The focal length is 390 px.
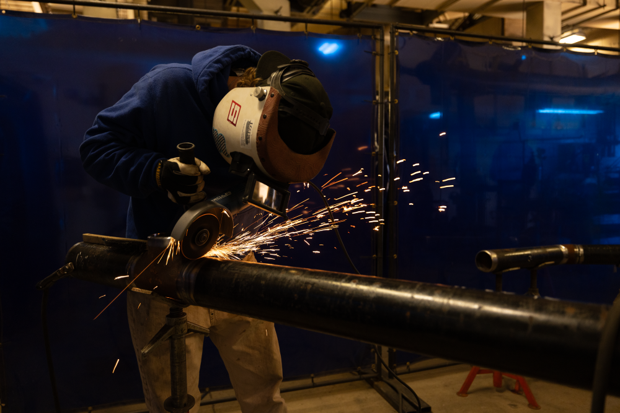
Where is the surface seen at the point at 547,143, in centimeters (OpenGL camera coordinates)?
(190, 50, -317)

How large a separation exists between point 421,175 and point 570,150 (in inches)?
53.5

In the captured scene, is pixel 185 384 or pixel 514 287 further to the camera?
pixel 514 287

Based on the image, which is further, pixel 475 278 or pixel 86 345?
pixel 475 278

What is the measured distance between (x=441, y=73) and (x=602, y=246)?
1555 millimetres

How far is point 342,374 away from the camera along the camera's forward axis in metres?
3.10

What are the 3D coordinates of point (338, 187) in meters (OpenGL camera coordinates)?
(0.20, 0.13, -2.83)

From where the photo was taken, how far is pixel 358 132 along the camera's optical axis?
2.81 metres

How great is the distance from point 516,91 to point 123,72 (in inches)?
111

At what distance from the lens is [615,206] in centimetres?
333

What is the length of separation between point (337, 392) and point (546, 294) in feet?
6.31

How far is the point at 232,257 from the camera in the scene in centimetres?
161

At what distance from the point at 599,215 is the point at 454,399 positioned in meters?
1.98

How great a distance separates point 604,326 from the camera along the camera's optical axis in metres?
0.57

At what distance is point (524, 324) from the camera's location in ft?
2.06

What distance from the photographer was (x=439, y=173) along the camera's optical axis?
2.94 metres

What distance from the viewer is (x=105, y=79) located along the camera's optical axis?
94.6 inches

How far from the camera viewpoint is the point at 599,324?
0.59 m

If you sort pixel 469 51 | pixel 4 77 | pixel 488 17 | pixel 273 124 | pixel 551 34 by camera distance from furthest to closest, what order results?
pixel 488 17 > pixel 551 34 > pixel 469 51 > pixel 4 77 > pixel 273 124

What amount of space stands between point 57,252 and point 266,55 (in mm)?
1962

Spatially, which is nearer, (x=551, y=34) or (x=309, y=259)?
(x=309, y=259)

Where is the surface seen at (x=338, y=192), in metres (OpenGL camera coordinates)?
(0.21, 0.10, -2.84)

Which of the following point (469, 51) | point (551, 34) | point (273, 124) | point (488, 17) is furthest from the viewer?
point (488, 17)
